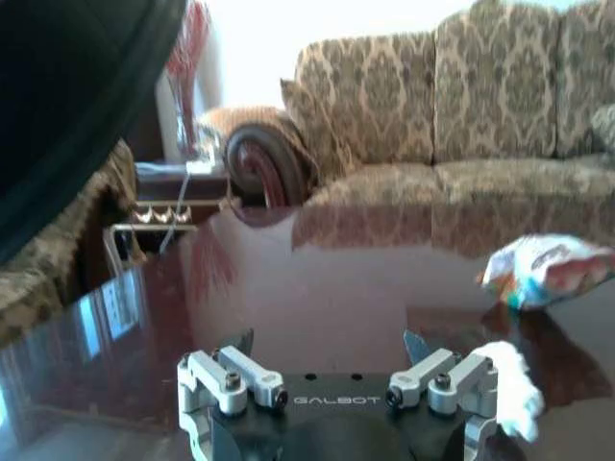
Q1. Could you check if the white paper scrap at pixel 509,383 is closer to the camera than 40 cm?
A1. Yes

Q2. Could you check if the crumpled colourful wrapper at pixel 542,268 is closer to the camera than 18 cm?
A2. No

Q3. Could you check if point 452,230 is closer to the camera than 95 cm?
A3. Yes

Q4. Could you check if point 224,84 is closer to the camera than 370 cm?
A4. Yes

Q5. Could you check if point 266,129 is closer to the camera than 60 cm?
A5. No

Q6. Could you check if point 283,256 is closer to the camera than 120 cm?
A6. Yes

